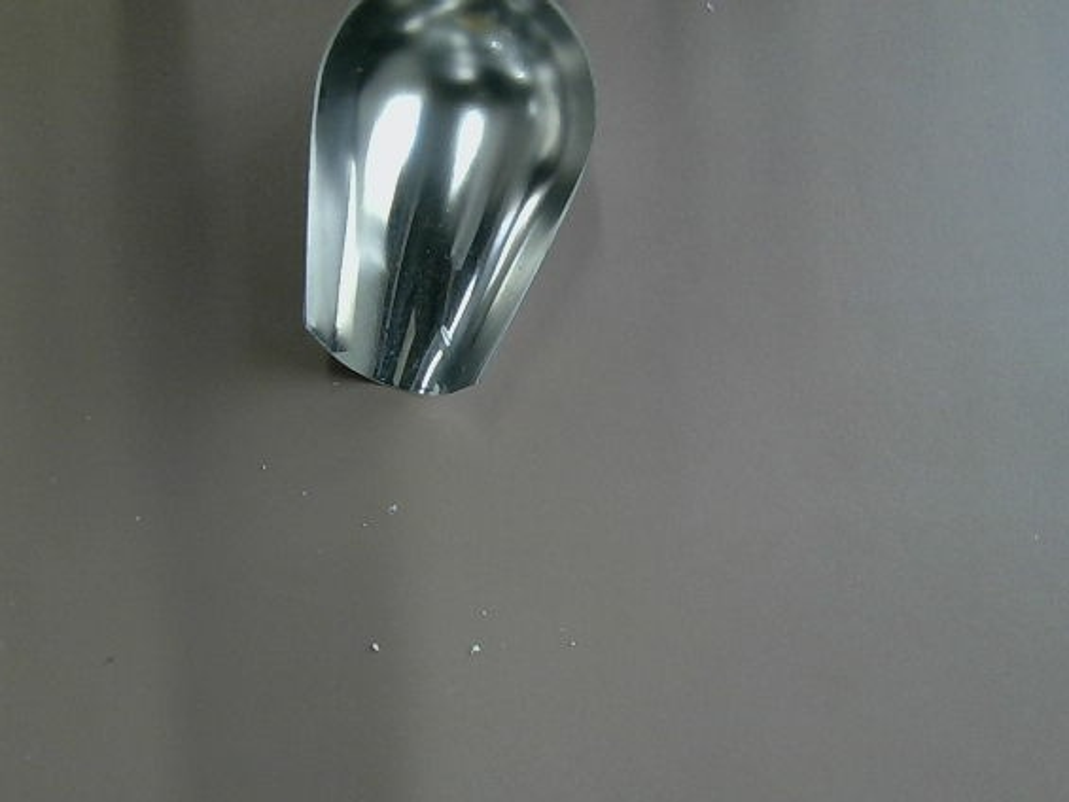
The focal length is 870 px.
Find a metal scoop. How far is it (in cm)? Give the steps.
Position in the image: (451, 127)
Edge pixels: (309, 192), (568, 200)
Apparent span = sqrt((568 - 309)**2 + (200 - 192)**2) = 259 px
Actual span ~ 9.1 cm
Depth = focal length * actual span / apparent span = 870 * 9.1 / 259 = 30.6 cm
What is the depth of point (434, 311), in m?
0.323
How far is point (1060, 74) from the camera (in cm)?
33.0
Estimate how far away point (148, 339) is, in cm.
34.1
